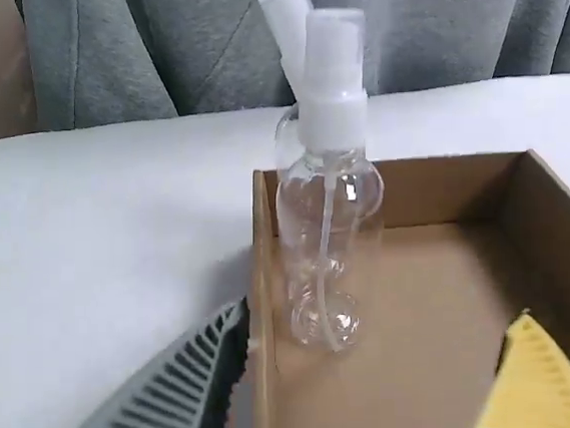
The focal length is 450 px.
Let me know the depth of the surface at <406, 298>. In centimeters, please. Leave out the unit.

25.4

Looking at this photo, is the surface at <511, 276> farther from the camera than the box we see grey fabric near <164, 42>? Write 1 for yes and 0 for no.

0

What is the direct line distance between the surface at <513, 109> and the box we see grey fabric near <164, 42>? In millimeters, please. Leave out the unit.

335

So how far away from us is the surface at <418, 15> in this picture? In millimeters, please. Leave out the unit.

439

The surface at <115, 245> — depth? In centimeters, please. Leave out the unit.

30.4

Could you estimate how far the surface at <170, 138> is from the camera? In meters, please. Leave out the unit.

0.408

